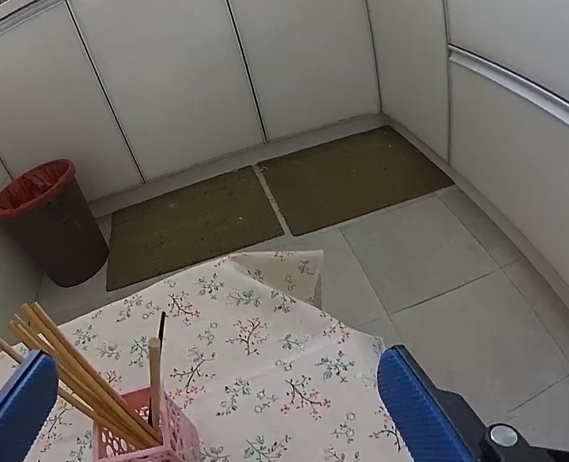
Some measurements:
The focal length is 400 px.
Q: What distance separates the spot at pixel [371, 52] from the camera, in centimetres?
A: 113.6 centimetres
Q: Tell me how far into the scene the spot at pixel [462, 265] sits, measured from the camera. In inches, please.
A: 33.1 inches
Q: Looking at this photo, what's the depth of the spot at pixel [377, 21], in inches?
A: 40.5 inches
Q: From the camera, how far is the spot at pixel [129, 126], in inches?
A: 42.2 inches
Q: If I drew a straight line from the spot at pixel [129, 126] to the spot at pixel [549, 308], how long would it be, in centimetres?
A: 117.5 centimetres
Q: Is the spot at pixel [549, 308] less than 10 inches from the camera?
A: No
